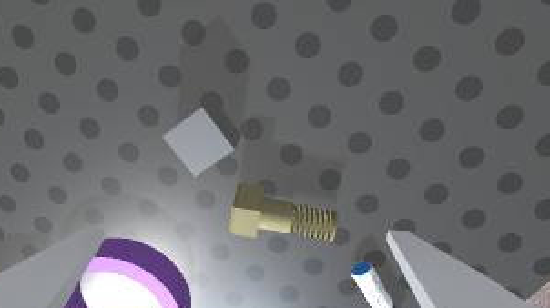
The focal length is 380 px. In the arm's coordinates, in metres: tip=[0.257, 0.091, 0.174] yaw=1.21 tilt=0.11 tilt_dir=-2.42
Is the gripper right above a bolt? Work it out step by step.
Bolt: pixel (277, 216)
Where the gripper would land: (266, 143)
Gap right in the image ≈ 0.010 m
Gap up in the image ≈ -0.037 m
Image right, in the arm's axes = (cos(yaw), sin(yaw)) = (cos(1.21), sin(1.21)) = (0.353, 0.936)
Image up, in the arm's axes = (-sin(yaw), cos(yaw)) = (-0.936, 0.353)
Move = gap right · image right + gap up · image up = 0.010 · (0.353, 0.936) + (-0.037) · (-0.936, 0.353) = (0.038, -0.004) m
New position = tip + move = (0.257, 0.091) + (0.038, -0.004) = (0.295, 0.087) m
Length of the move = √(0.038² + (-0.004)²) = 0.038 m
Lined up (within 0.02 m)? 0.038 ≥ 0.02, so no
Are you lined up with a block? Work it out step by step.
Block: pixel (203, 137)
Where the gripper would land: (266, 143)
Gap right in the image ≈ -0.033 m
Gap up in the image ≈ 0.012 m
Image right, in the arm's axes = (cos(yaw), sin(yaw)) = (cos(1.21), sin(1.21)) = (0.353, 0.936)
Image up, in the arm's axes = (-sin(yaw), cos(yaw)) = (-0.936, 0.353)
Move = gap right · image right + gap up · image up = -0.033 · (0.353, 0.936) + 0.012 · (-0.936, 0.353) = (-0.023, -0.027) m
New position = tip + move = (0.257, 0.091) + (-0.023, -0.027) = (0.234, 0.064) m
Length of the move = √((-0.023)² + (-0.027)²) = 0.035 m
Lined up (within 0.02 m)? 0.035 ≥ 0.02, so no
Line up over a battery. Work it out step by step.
Battery: pixel (375, 292)
Where the gripper would land: (266, 143)
Gap right in the image ≈ 0.075 m
Gap up in the image ≈ -0.095 m
Image right, in the arm's axes = (cos(yaw), sin(yaw)) = (cos(1.21), sin(1.21)) = (0.353, 0.936)
Image up, in the arm's axes = (-sin(yaw), cos(yaw)) = (-0.936, 0.353)
Move = gap right · image right + gap up · image up = 0.075 · (0.353, 0.936) + (-0.095) · (-0.936, 0.353) = (0.115, 0.037) m
New position = tip + move = (0.257, 0.091) + (0.115, 0.037) = (0.372, 0.128) m
Length of the move = √(0.115² + 0.037²) = 0.121 m
Lined up already (within 0.02 m)? 0.121 ≥ 0.02, so no
